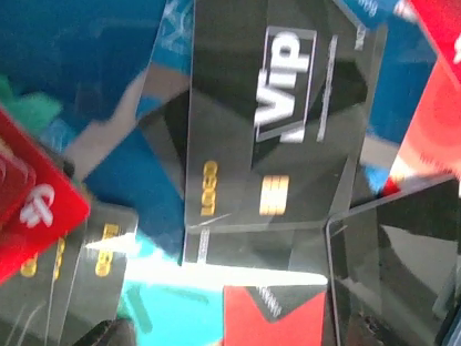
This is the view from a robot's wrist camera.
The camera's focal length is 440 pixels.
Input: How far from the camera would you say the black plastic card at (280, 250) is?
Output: 14.2 cm.
